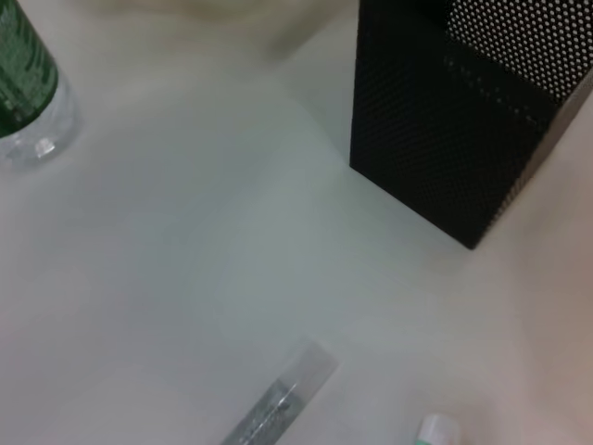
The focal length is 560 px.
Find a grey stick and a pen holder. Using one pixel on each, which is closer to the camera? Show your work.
Grey stick: at (278, 399), depth ≈ 22.8 cm
Pen holder: at (455, 140), depth ≈ 20.4 cm
Comparison: 20.4 < 22.8
Answer: pen holder
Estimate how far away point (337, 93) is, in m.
0.295
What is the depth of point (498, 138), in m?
0.188
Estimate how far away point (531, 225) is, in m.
0.259
